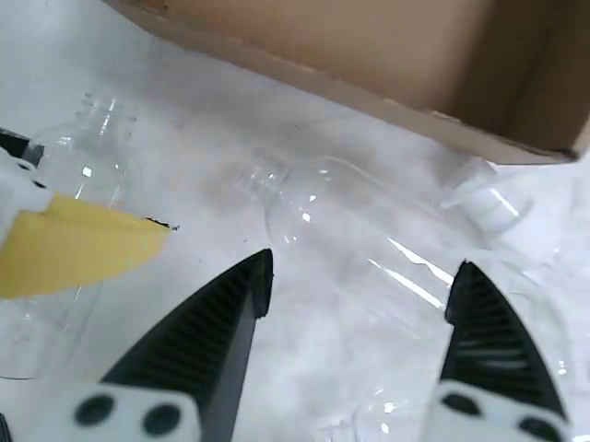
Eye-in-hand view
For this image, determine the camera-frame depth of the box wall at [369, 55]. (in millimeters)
Around 183 millimeters
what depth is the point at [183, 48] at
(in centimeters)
Around 19.0 centimeters
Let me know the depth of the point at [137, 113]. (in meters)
Around 0.191 meters
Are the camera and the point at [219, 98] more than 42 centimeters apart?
No
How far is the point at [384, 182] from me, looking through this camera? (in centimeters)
Around 18.8 centimeters
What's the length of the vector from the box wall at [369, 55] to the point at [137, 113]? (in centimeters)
Around 10.8 centimeters
